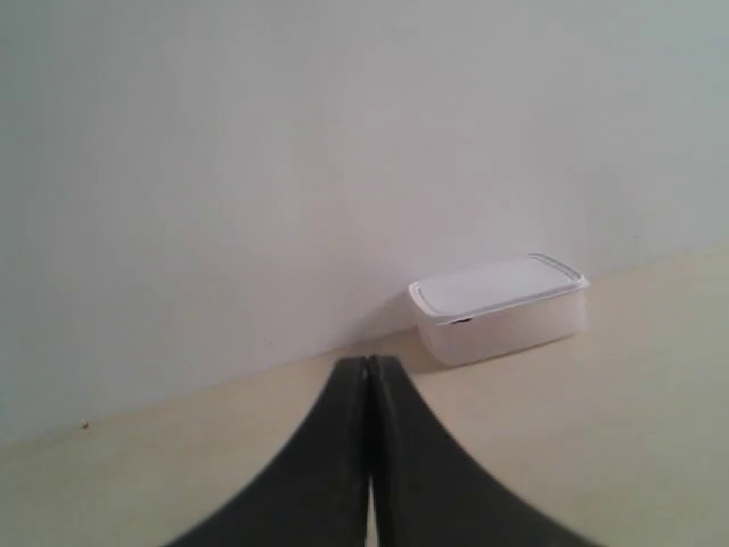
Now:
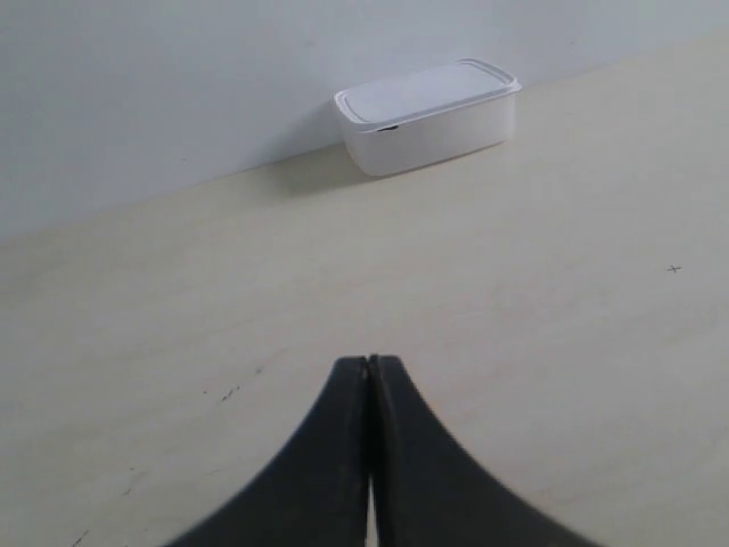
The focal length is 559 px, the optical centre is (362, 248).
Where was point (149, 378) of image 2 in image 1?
out of view
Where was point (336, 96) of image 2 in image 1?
[410, 287]
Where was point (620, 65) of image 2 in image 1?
[686, 258]
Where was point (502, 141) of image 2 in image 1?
[575, 333]
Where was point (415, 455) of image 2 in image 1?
on the gripper
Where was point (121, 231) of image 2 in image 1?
[206, 414]
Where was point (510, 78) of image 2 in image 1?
[578, 275]
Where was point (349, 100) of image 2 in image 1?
[422, 292]
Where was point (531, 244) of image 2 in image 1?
[617, 449]
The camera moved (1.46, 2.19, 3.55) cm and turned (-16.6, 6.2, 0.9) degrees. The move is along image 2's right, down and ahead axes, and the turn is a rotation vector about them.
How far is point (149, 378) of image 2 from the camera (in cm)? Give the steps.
Same point in image 1: out of view, so can't triangulate
Depth ≈ 39.7 cm
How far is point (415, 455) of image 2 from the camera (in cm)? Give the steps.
Same point in image 1: it moves with the camera, so can't triangulate
Depth ≈ 7.8 cm
